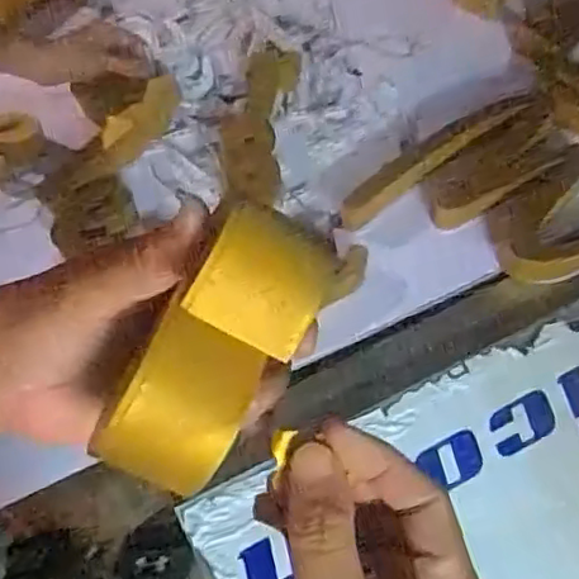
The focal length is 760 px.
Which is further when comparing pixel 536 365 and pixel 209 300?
pixel 536 365

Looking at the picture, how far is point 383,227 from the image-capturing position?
0.83m

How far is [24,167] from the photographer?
33.85 inches

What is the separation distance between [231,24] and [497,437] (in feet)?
1.91

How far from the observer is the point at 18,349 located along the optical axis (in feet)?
0.97

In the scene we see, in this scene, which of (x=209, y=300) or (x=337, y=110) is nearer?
(x=209, y=300)

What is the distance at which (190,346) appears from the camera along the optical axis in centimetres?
27.2

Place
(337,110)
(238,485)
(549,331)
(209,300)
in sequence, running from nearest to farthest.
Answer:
1. (209,300)
2. (238,485)
3. (549,331)
4. (337,110)

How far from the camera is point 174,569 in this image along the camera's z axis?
132.6 centimetres

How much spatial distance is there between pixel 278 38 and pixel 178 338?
720 millimetres

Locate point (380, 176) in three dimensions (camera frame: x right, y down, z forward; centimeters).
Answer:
(10.2, -12.5, 84.4)

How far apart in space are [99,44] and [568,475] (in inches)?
25.13

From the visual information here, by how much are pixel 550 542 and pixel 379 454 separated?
45.3 centimetres

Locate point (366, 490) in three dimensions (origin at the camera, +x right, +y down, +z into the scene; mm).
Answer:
(30, 77, 291)

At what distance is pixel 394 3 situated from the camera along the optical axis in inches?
38.66

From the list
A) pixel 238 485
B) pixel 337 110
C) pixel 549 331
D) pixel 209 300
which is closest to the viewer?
pixel 209 300

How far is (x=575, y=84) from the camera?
0.89m

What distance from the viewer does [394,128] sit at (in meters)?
0.90

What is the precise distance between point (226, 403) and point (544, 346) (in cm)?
54.2

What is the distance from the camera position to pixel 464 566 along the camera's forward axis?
270 millimetres

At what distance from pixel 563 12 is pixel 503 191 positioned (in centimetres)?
30.9

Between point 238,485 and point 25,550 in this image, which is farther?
point 25,550

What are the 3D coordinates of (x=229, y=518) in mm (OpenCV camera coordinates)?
(-52, 201, 667)
